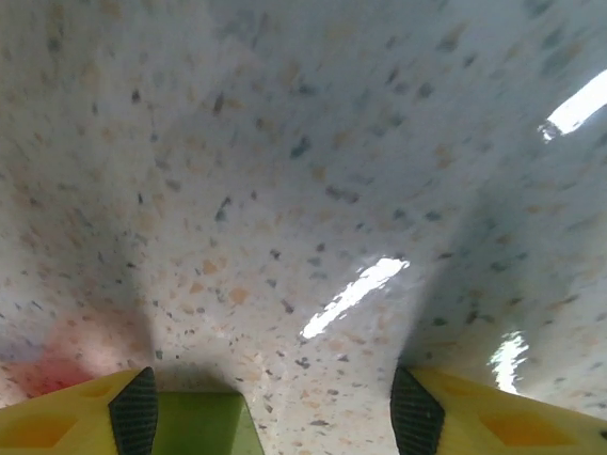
Relative to my fingers, the green lego at (196, 441) is on my left.
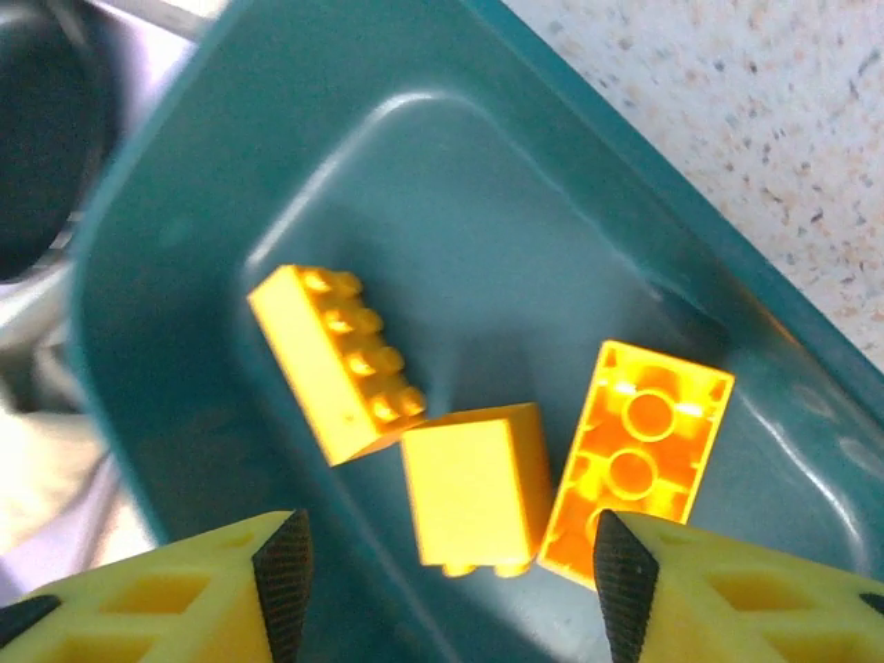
Relative to my fingers, the dark teal tray at (166, 263) is on my left.
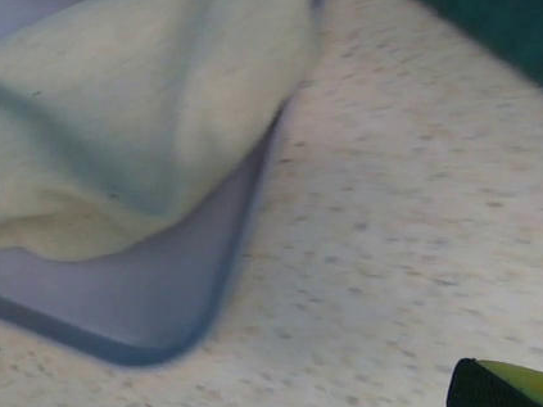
Relative to my fingers, the lavender tray at (137, 307) is on my left.
